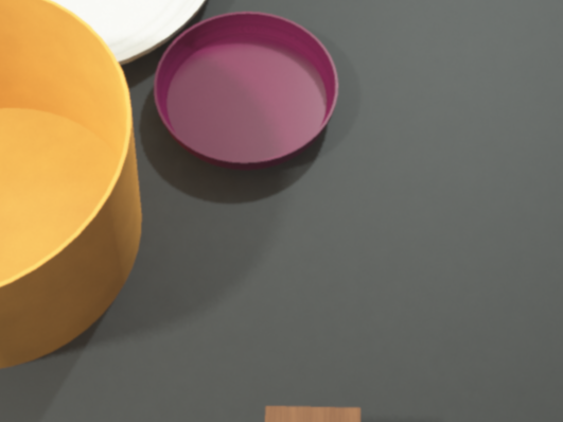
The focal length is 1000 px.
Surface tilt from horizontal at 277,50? 0°
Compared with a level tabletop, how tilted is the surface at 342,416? 0°
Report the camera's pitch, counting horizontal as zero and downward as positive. 62°
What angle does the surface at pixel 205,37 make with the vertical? 22°
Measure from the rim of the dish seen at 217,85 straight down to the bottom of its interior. 0.019 m
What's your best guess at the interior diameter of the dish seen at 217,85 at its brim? 0.124 m
